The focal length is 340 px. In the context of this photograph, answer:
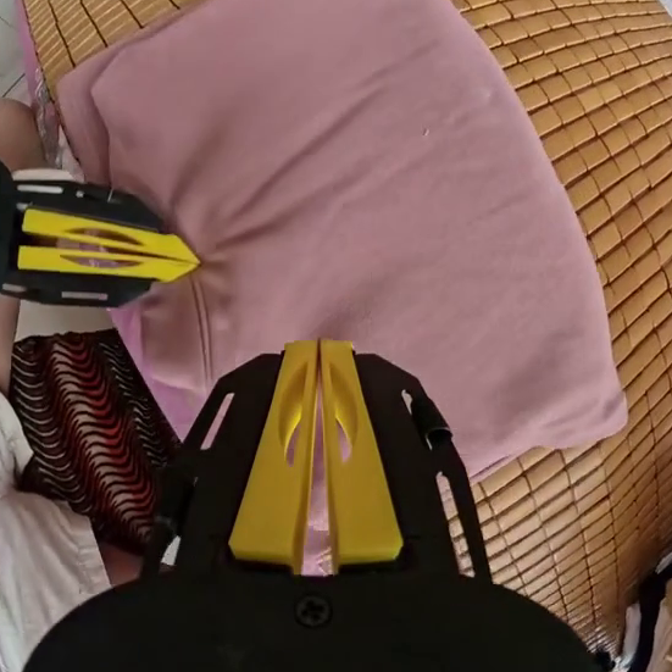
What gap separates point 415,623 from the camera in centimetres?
4.1

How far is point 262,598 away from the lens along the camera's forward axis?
44 mm

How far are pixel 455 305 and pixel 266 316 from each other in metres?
0.112

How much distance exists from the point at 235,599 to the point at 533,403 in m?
0.251

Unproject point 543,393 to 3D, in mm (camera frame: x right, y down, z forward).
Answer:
(156, 42, 228)

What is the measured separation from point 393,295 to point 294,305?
2.22 inches

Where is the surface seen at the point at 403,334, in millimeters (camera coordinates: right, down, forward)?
(40, -1, 202)

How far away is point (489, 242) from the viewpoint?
18.3 centimetres

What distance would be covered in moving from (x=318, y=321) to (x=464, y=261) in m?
0.091

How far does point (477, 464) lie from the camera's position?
254mm

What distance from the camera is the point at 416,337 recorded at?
0.668ft

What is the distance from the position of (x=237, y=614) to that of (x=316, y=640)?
13mm

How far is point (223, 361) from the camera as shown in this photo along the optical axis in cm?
20.6

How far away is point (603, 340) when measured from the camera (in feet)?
0.681

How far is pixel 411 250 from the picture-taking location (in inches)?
7.29

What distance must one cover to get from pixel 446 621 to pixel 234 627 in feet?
0.109

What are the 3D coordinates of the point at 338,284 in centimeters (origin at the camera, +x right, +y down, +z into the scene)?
(0.1, -2.9, 18.9)

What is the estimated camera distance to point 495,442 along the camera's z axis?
0.806 ft
